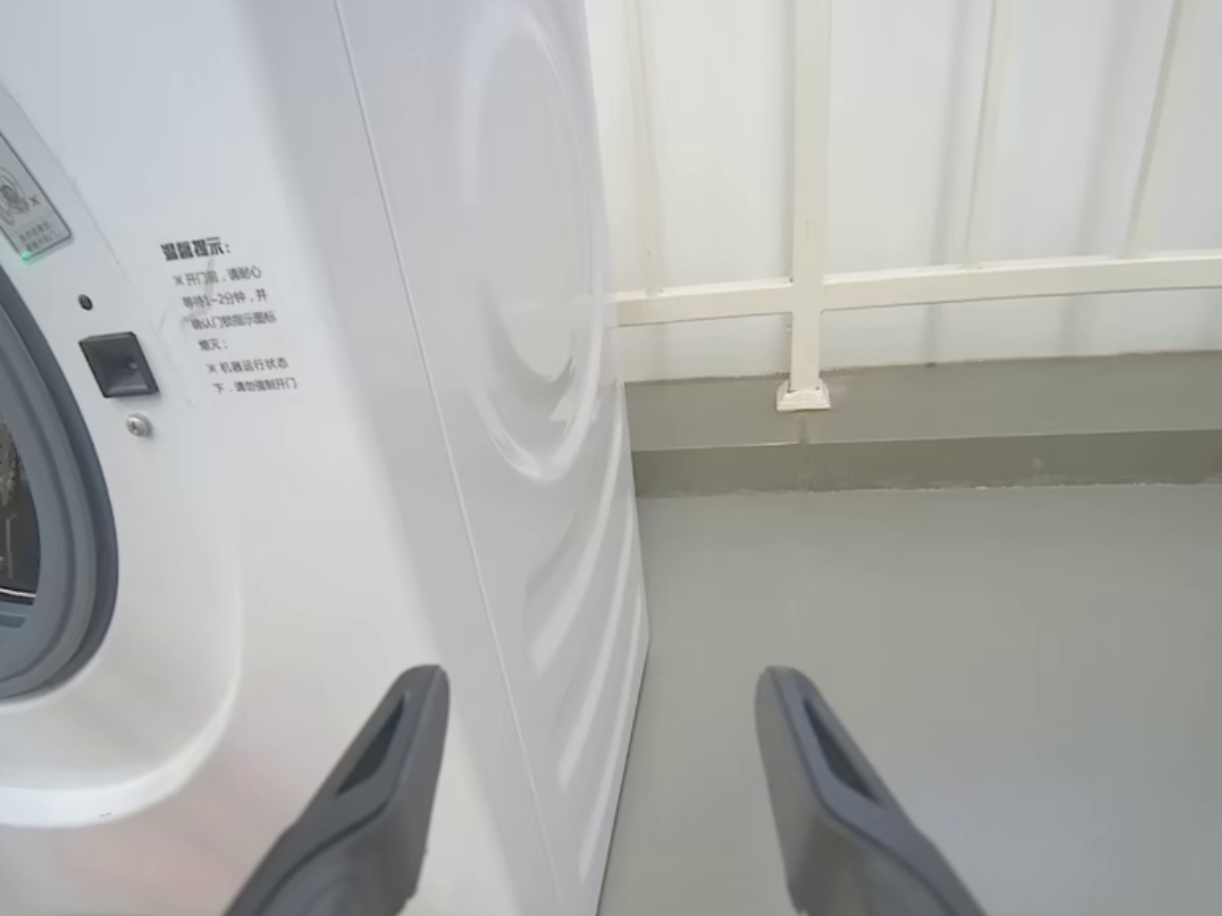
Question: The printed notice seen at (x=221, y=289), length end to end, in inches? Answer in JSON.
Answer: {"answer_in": 1.8}

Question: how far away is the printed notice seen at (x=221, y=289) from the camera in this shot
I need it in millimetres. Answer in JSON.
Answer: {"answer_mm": 221}

